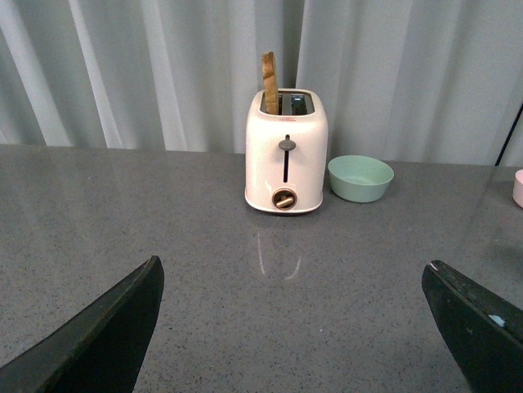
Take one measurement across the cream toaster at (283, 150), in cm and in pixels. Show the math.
Actual span ≈ 12.2 cm
Opposite edges: (246, 150), (326, 151)
Span in pixels = sqrt((326 - 246)^2 + (151 - 150)^2) = 80 px
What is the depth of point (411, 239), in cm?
50.9
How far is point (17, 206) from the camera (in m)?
0.58
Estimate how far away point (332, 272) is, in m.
0.44
